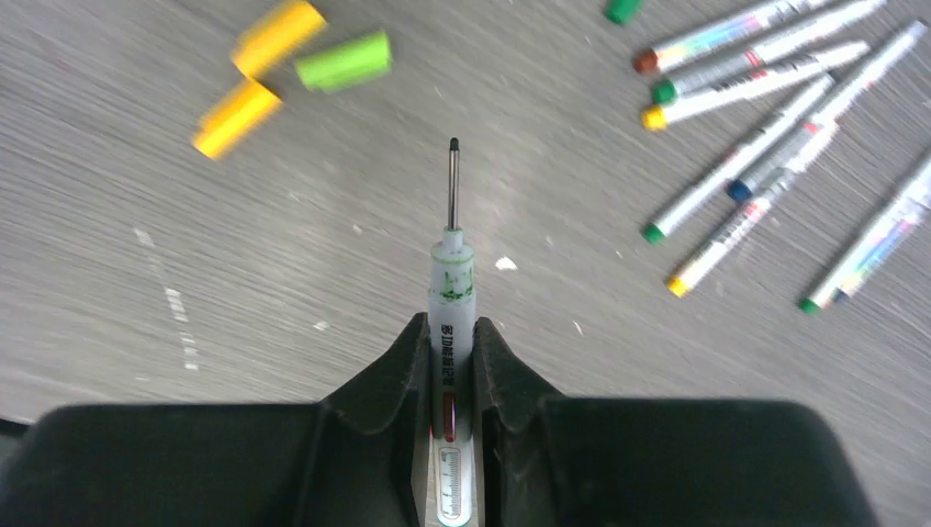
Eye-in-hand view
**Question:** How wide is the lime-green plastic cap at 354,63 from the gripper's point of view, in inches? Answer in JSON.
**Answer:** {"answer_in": 0.7}

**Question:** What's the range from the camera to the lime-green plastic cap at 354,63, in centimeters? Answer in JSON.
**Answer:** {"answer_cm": 20.8}

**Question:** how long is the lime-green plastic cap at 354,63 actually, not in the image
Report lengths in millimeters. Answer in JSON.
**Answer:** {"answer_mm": 41}

